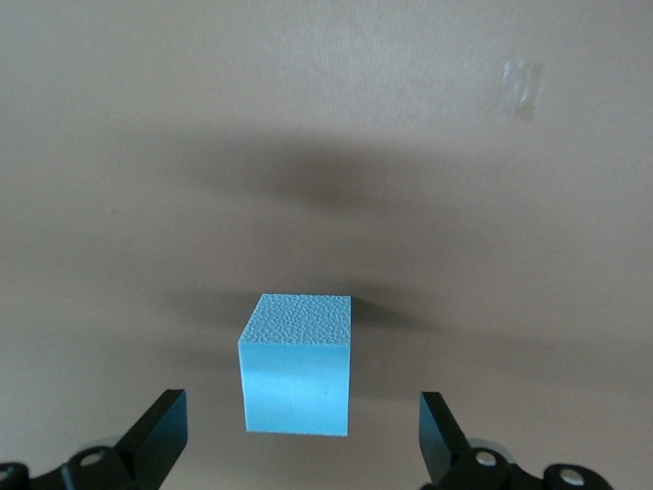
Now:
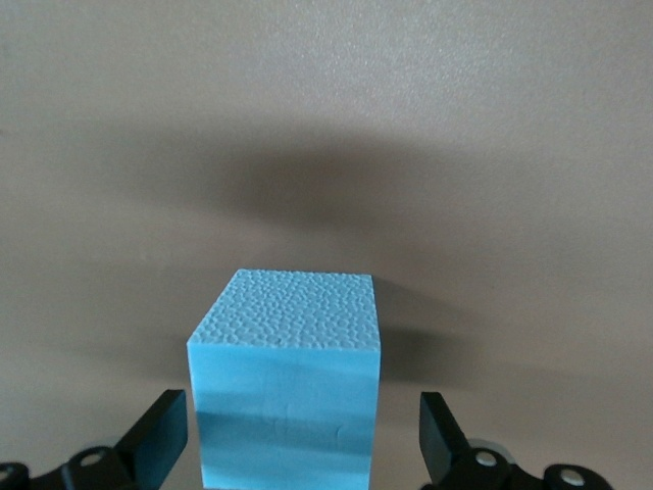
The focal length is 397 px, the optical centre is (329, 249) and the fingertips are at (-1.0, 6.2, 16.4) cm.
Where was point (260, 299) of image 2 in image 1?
[278, 314]
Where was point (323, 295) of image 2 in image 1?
[318, 311]
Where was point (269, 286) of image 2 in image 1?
[284, 305]
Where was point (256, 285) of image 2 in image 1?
[275, 305]
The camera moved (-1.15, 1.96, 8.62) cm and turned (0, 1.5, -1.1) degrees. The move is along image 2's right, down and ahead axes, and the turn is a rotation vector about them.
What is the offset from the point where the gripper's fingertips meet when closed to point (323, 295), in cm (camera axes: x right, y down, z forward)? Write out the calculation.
In image 1: (318, 311)
Lens distortion: small
Without the rotation = (318, 311) rotated by (0, -1.5, 1.1) degrees = (306, 311)
Parallax in x = 306 - 323 = -17 px
Pixels from centre = 306 - 329 = -23 px
Depth = (focal length * move right - pixels from centre * move ahead) / parallax = (397 * (-1.15) - (-23) * 8.62) / (-17) = (-456.55 - (-198.26)) / (-17) = -258.29 / (-17) = 15.2 cm
Right of the camera = (x - centre x) * depth / focal length = (323 - 329) * 15.2 / 397 = -0.2 cm
Down from the camera = (y - centre y) * depth / focal length = (295 - 249) * 15.2 / 397 = 1.8 cm
Offset = (right, down, depth) - fingertips = (-0.2, 1.8, 15.2) - (-1.0, 6.2, 16.4) = (0.8, -4.4, -1.2) cm
Between the fingers? no
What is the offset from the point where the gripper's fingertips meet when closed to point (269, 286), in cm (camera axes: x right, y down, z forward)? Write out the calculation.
In image 1: (284, 305)
Lens distortion: small
Without the rotation = (284, 305) rotated by (0, -1.5, 1.1) degrees = (272, 304)
Parallax in y = 304 - 286 = 18 px
Pixels from centre = 304 - 249 = 55 px
Depth = (focal length * move down - pixels from centre * move ahead) / parallax = (397 * 1.96 - 55 * 8.62) / 18 = (778.12 - 474.1) / 18 = 304.02 / 18 = 16.9 cm
Right of the camera = (x - centre x) * depth / focal length = (269 - 329) * 16.9 / 397 = -2.6 cm
Down from the camera = (y - centre y) * depth / focal length = (286 - 249) * 16.9 / 397 = 1.6 cm
Offset = (right, down, depth) - fingertips = (-2.6, 1.6, 16.9) - (-1.0, 6.2, 16.4) = (-1.6, -4.6, 0.5) cm
Between the fingers? no
